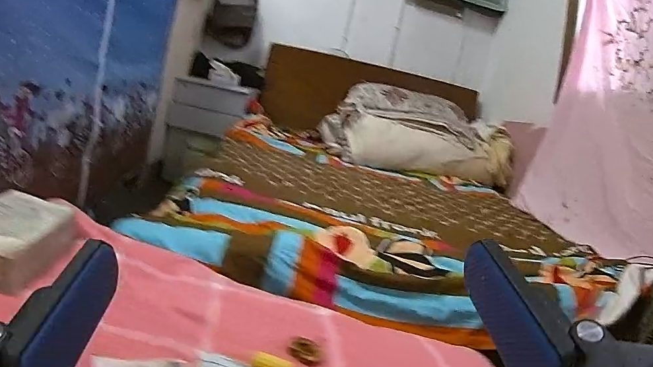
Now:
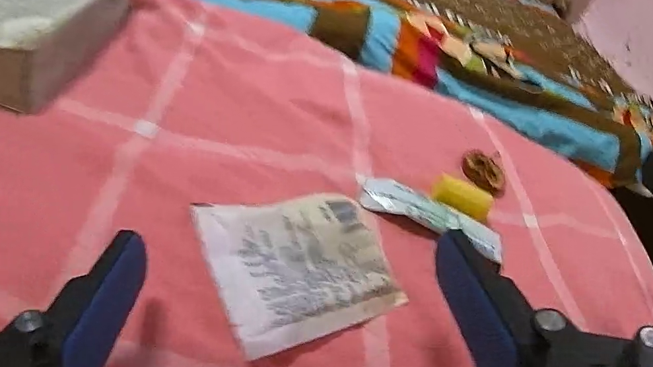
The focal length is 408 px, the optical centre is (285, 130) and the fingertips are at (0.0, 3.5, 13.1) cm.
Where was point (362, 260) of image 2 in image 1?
out of view
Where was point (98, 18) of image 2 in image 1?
[52, 242]
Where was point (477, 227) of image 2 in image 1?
out of view
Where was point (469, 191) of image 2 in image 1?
[276, 362]
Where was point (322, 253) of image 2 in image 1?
out of view
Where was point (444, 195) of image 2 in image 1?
[255, 364]
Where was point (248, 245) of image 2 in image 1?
out of view
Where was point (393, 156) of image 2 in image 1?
[230, 340]
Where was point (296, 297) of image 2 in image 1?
out of view
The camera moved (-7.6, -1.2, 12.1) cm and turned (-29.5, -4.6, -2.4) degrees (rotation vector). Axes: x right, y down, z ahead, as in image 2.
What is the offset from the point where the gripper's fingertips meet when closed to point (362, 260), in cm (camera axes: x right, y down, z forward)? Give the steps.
Same point in image 1: out of view, so can't triangulate
Depth by eye ~ 13.7 cm
Right of the camera ~ 2.7 cm
Down from the camera ~ 4.6 cm
Offset = (right, down, depth) - fingertips = (2.7, 4.6, 13.7) - (0.0, 3.5, 13.1) = (2.7, 1.1, 0.6) cm
Would closing now pinch that exact spot? maybe
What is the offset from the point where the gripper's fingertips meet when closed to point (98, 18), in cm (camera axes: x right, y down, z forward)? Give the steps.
Same point in image 1: (52, 242)
Lens distortion: too large to triangulate
Depth by eye ~ 21.4 cm
Right of the camera ~ -10.9 cm
Down from the camera ~ -6.6 cm
Offset = (right, down, depth) - fingertips = (-10.9, -6.6, 21.4) - (0.0, 3.5, 13.1) = (-10.9, -10.1, 8.3) cm
Would closing now pinch that exact spot? no
